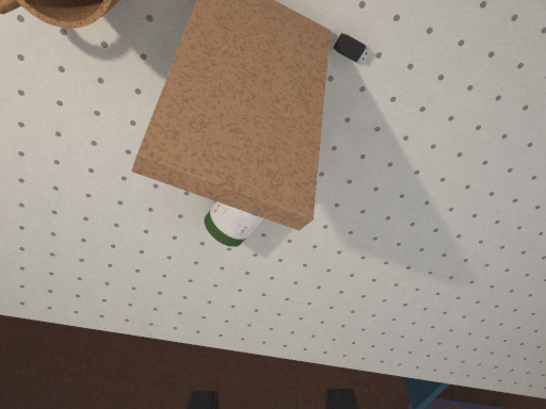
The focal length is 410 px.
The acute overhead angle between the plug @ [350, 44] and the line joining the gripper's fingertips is 27 degrees.
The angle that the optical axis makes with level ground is 54 degrees.
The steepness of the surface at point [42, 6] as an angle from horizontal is 89 degrees.
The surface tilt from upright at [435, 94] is 90 degrees.
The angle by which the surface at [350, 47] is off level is 1 degree.
